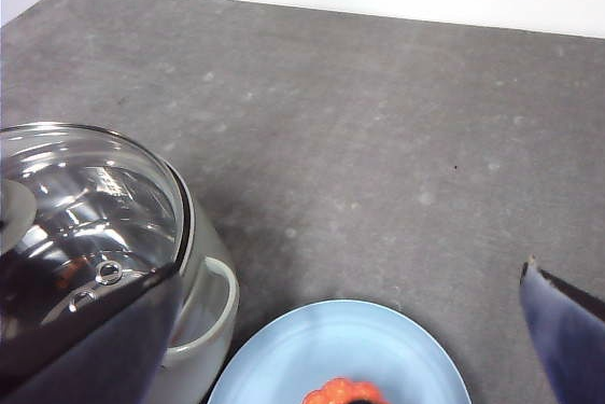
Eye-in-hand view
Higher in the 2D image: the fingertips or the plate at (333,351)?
the fingertips
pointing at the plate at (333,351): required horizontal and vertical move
0.016 metres to the left / 0.206 metres down
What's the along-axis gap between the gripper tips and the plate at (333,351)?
0.211 metres
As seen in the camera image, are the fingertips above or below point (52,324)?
above
